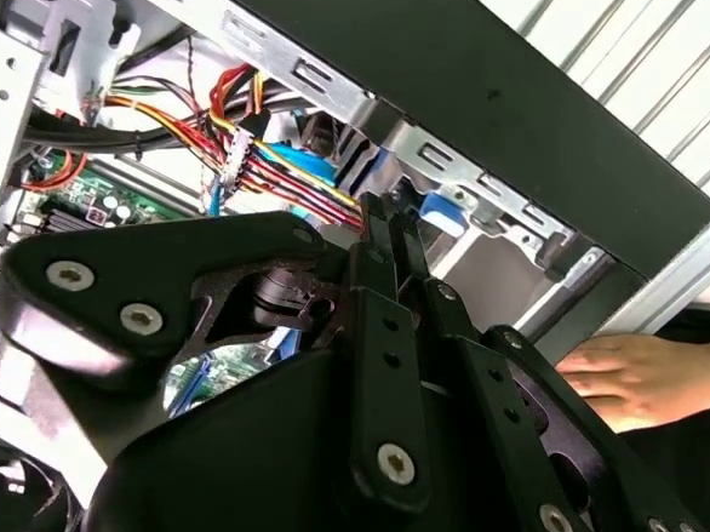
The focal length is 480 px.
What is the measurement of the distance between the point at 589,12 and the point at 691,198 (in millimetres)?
191

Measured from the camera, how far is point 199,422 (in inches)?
2.55

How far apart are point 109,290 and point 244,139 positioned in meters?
0.091

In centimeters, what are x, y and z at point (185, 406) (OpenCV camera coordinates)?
(-14.7, 12.2, 41.5)

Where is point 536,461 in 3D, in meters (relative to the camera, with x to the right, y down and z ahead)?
(0.029, 0.031, 0.077)

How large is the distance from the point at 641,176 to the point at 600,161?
1.8 centimetres

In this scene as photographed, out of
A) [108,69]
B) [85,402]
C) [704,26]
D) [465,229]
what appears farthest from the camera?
[704,26]

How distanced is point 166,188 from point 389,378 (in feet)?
0.932

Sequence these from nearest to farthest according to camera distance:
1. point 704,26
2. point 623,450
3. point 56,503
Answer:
1. point 623,450
2. point 704,26
3. point 56,503

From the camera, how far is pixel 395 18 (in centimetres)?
13.0

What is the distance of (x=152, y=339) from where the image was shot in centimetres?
6.7

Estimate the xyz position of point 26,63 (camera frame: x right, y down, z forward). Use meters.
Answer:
(-0.095, -0.058, 0.134)

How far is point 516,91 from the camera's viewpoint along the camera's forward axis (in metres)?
0.144

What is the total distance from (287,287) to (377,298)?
0.074 feet

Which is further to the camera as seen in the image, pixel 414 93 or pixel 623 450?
pixel 414 93

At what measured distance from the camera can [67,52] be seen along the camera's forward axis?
0.224 meters

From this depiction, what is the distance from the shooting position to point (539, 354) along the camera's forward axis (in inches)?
4.72

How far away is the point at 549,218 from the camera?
17.6 centimetres

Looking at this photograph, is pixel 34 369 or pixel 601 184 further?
pixel 601 184

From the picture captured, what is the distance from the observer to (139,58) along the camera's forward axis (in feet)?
0.913

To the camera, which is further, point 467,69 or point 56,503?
point 56,503

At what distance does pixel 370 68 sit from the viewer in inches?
5.35
